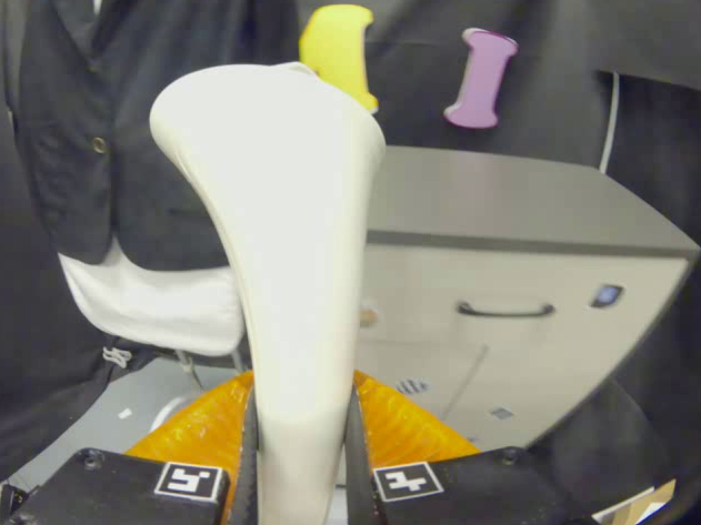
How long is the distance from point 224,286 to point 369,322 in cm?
19.7

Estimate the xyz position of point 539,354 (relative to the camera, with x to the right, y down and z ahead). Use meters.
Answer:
(0.259, 0.148, 0.422)

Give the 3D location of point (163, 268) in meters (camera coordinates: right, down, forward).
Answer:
(-0.249, 0.013, 0.435)

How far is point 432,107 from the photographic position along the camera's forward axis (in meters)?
0.786

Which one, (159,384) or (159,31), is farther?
(159,384)

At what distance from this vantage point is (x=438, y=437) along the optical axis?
9.4 centimetres

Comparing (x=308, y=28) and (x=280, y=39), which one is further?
(x=308, y=28)

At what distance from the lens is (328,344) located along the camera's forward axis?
0.121 m

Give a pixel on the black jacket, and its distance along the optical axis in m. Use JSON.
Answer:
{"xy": [123, 114], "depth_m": 0.339}

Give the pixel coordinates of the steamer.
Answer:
[281, 248]

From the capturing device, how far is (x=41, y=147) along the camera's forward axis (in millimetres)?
347

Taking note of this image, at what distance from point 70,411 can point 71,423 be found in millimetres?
65

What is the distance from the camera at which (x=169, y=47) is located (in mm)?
305

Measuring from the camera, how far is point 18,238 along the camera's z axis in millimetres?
782

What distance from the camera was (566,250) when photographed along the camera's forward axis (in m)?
0.321

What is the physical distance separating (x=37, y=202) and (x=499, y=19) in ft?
3.562

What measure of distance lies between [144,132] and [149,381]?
1353mm

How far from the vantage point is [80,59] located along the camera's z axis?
0.295 metres

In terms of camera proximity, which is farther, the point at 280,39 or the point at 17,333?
the point at 17,333
